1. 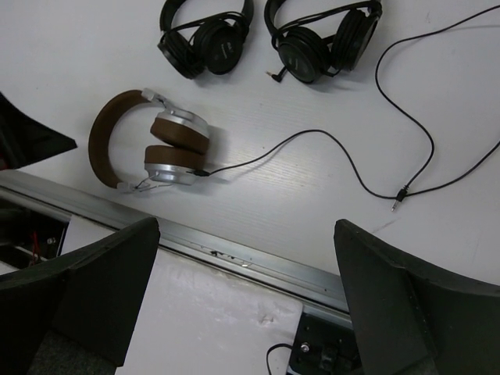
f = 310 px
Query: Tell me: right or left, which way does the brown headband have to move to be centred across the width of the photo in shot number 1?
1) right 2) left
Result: 1
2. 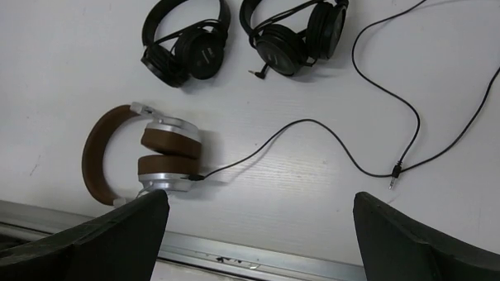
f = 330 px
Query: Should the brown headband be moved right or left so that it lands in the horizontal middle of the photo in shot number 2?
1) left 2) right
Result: 2
